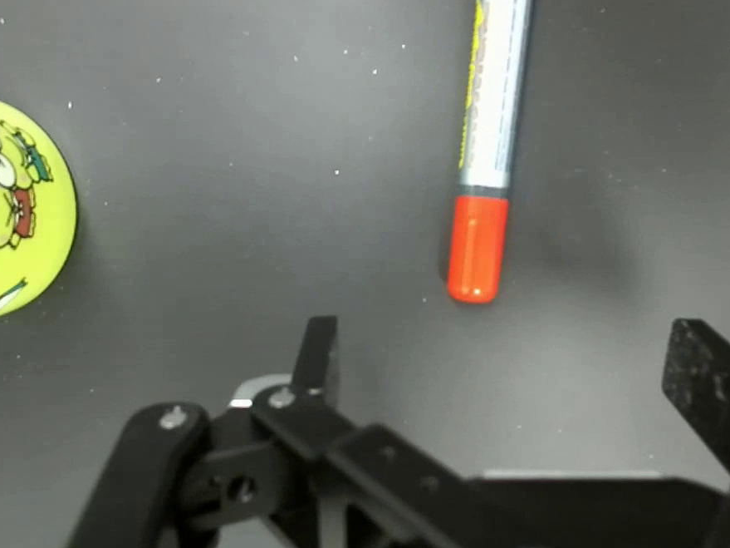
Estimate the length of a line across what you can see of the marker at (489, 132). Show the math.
Real size ~ 1.8 cm
Opposite edges: (462, 129), (515, 136)
Apparent size = sqrt((515 - 462)**2 + (136 - 129)**2) = 53 px
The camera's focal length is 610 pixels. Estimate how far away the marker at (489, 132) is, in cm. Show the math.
Distance from the camera = focal length * real size / apparent size = 610 * 1.8 / 53 = 20.7 cm
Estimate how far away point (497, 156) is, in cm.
20.3
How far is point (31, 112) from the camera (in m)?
0.225
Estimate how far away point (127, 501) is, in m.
0.088
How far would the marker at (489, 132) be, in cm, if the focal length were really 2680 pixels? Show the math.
Distance from the camera = focal length * real size / apparent size = 2680 * 1.8 / 53 = 91.0 cm
